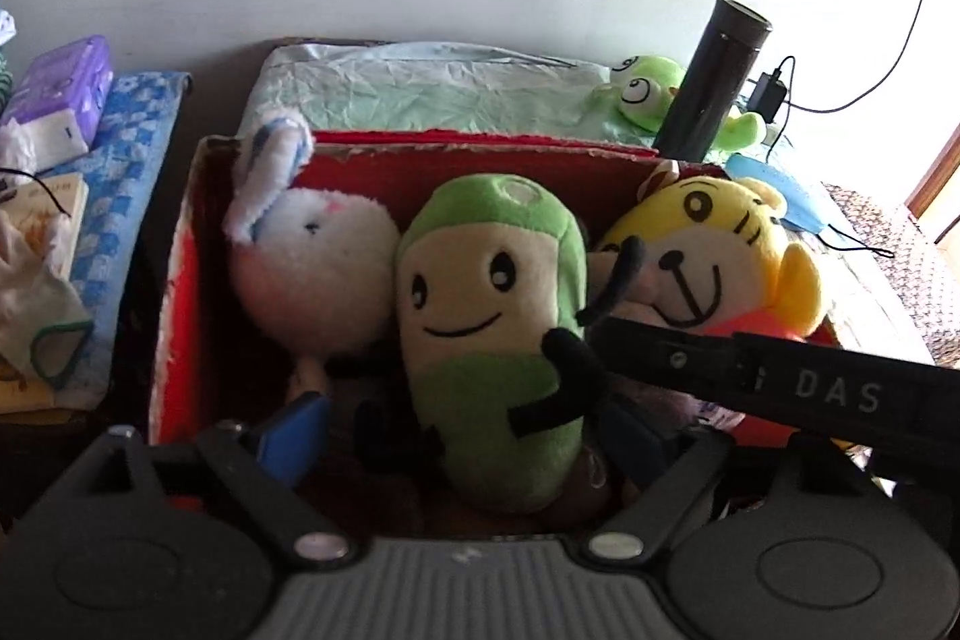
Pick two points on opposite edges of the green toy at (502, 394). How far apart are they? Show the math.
True size ~ 13.4 cm
Endpoints: (480, 173), (514, 515)
Size in the image = sqrt((514 - 480)**2 + (515 - 173)**2) = 344 px
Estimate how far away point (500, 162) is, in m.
0.245
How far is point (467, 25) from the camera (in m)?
0.602
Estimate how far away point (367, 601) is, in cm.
4.9
